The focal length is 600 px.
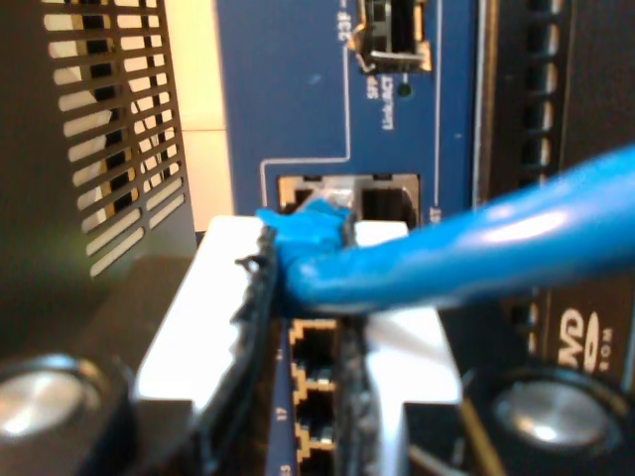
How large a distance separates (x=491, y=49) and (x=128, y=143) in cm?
36.6

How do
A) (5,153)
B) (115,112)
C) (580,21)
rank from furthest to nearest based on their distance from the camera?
(115,112) > (5,153) > (580,21)

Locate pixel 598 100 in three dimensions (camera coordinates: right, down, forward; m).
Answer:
(0.042, -0.021, 0.094)

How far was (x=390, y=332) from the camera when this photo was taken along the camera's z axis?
77 mm

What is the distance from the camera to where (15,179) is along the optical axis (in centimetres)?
29.9

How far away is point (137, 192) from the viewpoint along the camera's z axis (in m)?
0.437

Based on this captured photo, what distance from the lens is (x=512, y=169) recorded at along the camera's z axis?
0.332 feet

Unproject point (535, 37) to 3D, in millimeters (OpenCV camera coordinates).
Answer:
(32, -30, 93)

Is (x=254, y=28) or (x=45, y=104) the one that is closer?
(x=254, y=28)

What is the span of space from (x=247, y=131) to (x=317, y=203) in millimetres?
19

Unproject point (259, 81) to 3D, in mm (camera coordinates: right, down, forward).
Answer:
(-12, -28, 110)

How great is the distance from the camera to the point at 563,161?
9.9 cm

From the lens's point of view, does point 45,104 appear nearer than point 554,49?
No

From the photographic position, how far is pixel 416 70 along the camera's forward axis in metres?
0.106

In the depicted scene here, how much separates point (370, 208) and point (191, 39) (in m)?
1.900

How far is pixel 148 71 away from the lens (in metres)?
0.454

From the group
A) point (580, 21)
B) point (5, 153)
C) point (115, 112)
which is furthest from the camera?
point (115, 112)

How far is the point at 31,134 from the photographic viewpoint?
1.017 feet

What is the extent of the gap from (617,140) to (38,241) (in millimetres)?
297

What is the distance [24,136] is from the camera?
0.999 feet

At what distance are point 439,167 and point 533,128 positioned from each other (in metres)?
0.019

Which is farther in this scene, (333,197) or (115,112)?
(115,112)
